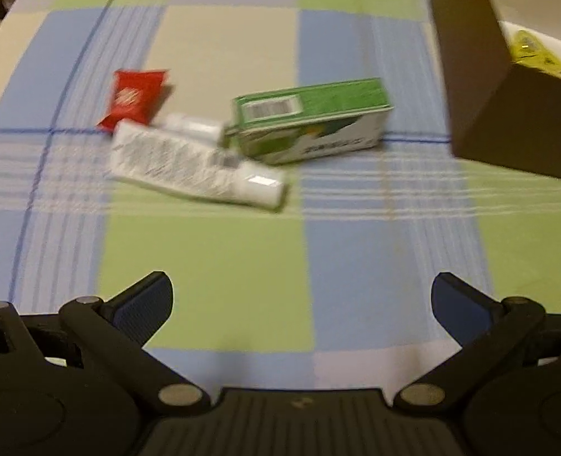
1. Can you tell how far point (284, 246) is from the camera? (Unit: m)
0.301
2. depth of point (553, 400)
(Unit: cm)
5.3
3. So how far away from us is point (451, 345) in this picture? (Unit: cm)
27.6
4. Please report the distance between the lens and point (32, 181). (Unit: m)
0.302
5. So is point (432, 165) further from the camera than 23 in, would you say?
No
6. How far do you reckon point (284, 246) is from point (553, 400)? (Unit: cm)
25.2
